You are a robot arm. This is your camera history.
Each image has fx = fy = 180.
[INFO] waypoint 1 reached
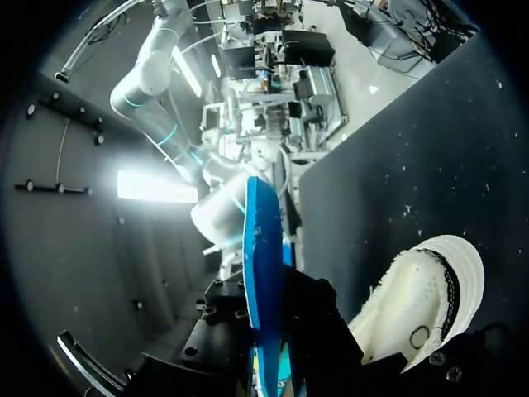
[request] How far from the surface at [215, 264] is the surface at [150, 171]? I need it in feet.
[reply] Around 11.1ft
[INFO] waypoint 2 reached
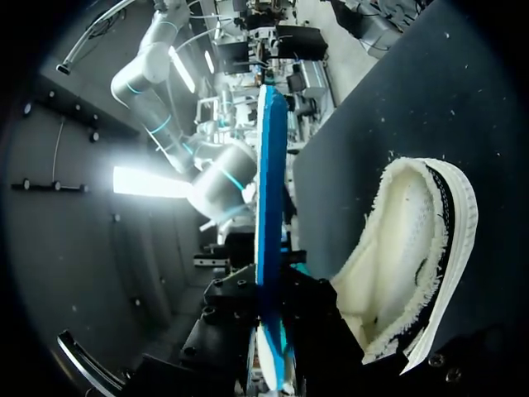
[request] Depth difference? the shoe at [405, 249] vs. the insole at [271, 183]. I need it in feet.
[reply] Around 0.2ft
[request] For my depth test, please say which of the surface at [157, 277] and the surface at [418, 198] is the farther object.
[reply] The surface at [157, 277]
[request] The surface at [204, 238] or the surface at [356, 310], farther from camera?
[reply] The surface at [204, 238]
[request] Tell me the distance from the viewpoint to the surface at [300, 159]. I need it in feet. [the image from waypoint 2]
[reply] Around 1.8ft
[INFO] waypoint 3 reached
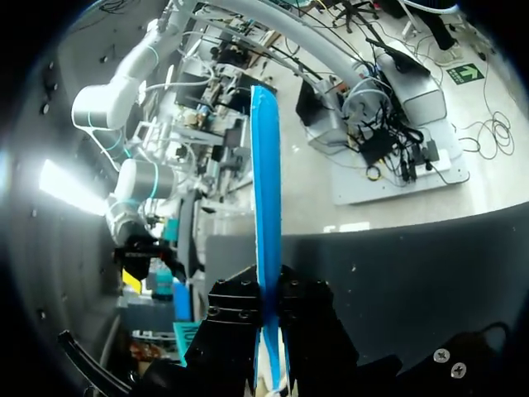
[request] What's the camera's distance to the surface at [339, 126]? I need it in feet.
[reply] Around 2.5ft
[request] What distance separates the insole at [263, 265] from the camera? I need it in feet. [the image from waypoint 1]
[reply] Around 0.2ft
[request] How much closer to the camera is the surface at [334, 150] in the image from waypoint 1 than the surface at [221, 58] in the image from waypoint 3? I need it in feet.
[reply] 7.9ft
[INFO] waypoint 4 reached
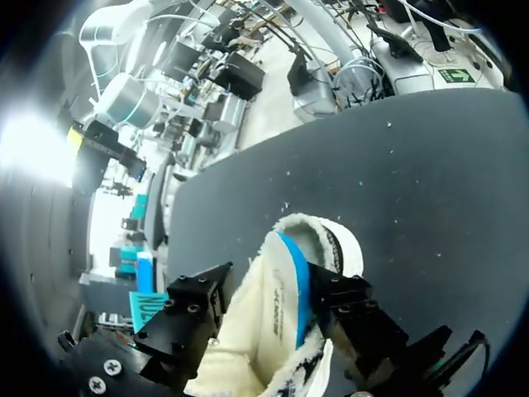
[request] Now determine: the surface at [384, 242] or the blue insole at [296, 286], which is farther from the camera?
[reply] The surface at [384, 242]
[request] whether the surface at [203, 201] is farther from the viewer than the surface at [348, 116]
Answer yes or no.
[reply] Yes
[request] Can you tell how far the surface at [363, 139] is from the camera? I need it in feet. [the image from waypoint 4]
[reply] Around 0.5ft
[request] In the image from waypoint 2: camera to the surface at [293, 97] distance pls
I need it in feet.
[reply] Around 6.6ft
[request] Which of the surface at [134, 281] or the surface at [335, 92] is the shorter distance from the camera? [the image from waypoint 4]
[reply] The surface at [335, 92]
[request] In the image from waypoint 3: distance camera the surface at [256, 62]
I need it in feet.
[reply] Around 9.4ft
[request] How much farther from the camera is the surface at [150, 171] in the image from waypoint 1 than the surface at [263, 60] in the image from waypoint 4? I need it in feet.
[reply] 1.9ft
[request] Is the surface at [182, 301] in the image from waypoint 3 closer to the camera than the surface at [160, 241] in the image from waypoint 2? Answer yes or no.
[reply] Yes
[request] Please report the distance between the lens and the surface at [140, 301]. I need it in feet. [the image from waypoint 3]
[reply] Around 4.3ft
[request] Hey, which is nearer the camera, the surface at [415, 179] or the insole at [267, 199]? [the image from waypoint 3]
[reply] The insole at [267, 199]
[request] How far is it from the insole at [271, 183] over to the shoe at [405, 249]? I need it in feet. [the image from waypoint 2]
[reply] Around 0.5ft
